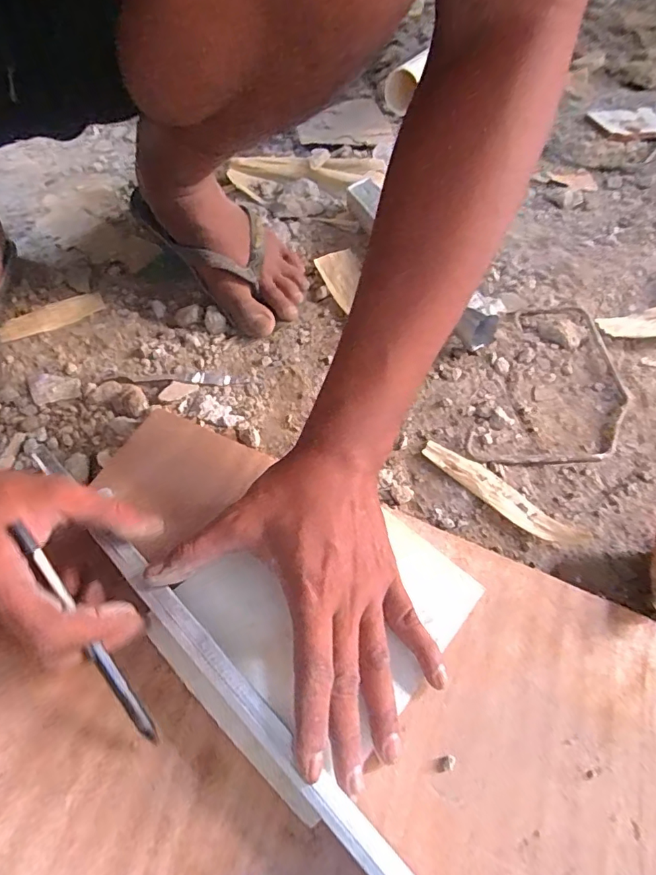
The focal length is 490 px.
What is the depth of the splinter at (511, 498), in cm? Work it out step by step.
Edges: (424, 446), (578, 545)
Real size ~ 13.9 cm
Size in the image = sqrt((578 - 424)**2 + (545 - 446)**2) = 183 px
Depth = focal length * real size / size in the image = 490 * 13.9 / 183 = 37.2 cm
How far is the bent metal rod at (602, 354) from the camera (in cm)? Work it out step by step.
Edges: (464, 442), (618, 442)
Real size ~ 13.4 cm
Size in the image = 618 - 464 = 154 px
Depth = focal length * real size / size in the image = 490 * 13.4 / 154 = 42.6 cm
